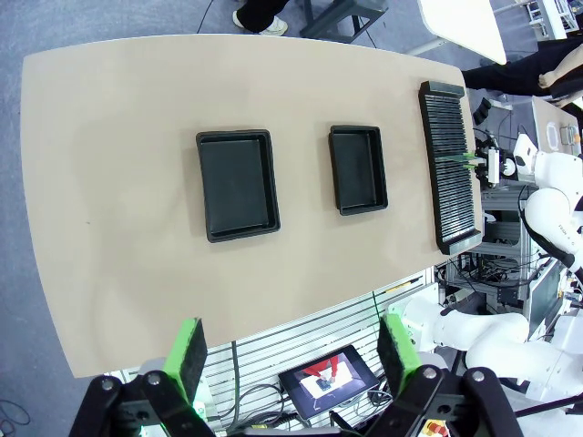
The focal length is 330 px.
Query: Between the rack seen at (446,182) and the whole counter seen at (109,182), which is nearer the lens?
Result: the whole counter
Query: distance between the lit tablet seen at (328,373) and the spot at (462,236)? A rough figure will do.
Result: 553mm
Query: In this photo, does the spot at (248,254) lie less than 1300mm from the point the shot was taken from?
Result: yes
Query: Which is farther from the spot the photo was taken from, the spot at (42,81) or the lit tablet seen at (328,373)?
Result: the lit tablet seen at (328,373)
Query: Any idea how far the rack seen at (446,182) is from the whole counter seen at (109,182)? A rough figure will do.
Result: 824mm
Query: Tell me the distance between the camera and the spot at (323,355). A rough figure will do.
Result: 879mm
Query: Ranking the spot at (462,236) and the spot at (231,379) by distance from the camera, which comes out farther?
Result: the spot at (462,236)
